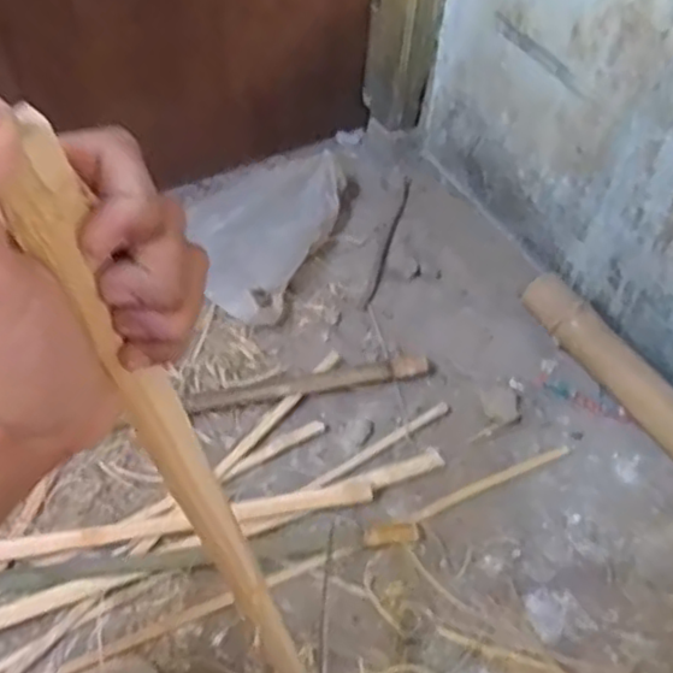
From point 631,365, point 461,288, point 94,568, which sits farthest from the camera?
point 461,288

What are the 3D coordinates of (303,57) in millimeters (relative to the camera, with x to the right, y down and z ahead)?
(-51, -445, 1260)

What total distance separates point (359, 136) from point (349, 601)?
32.65 inches

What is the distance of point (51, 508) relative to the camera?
91.9 cm

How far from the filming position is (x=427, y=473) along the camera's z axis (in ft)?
3.18

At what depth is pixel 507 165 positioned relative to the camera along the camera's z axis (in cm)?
118.1

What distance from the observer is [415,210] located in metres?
1.29

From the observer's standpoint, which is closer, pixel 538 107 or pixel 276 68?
pixel 538 107

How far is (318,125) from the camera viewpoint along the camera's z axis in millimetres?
1368

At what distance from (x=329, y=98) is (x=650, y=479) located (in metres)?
0.80

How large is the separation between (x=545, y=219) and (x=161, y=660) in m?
0.78

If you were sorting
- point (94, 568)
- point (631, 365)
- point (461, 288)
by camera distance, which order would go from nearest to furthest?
point (94, 568) < point (631, 365) < point (461, 288)

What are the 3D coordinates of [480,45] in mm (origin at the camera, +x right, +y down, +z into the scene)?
(210, -423, 1141)

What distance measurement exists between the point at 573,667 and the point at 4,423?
2.485ft

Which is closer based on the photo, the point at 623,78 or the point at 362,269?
the point at 623,78

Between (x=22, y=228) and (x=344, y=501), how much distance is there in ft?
2.47

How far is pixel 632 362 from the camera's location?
3.324 ft

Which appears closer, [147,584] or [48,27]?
[147,584]

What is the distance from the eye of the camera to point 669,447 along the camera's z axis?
3.243 feet

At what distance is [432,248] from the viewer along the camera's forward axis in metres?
1.23

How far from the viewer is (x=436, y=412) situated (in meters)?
1.02

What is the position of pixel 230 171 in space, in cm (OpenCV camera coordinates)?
(-17.6, -27.5, 131.9)

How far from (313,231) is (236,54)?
0.31 m
